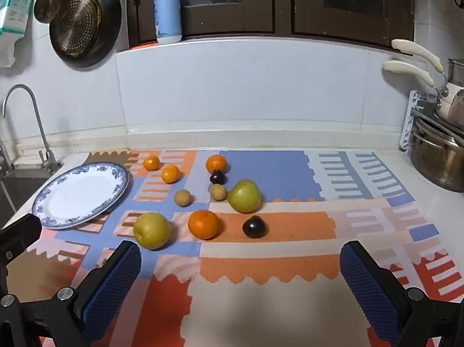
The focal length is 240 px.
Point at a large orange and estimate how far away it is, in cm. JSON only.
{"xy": [205, 225], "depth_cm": 29.4}
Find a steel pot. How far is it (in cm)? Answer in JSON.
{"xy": [440, 160], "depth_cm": 37.3}
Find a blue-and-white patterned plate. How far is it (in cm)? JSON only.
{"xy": [79, 195], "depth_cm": 38.6}
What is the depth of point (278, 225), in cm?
32.9
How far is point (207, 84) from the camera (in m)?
0.50
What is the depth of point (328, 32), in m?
0.48
